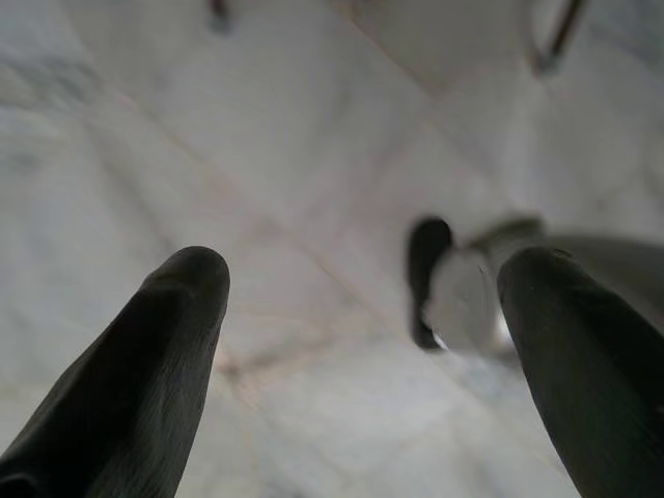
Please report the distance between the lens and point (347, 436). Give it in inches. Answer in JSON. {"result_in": 24.9}
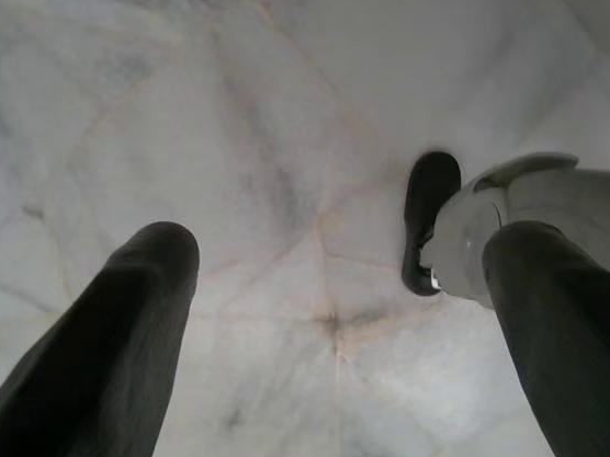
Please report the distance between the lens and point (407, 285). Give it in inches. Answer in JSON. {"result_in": 23.2}
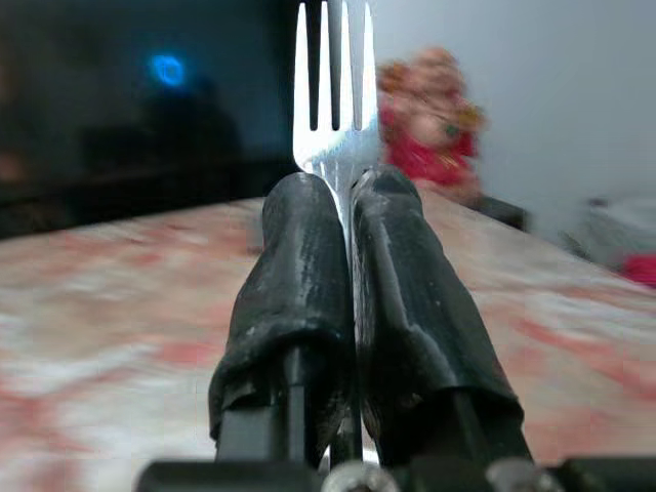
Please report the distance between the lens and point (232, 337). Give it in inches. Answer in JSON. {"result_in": 2.9}
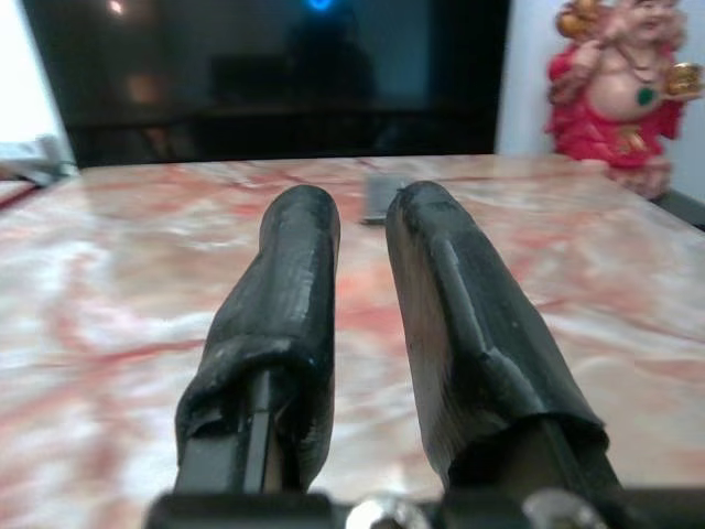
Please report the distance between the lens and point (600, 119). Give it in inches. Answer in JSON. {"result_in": 39.8}
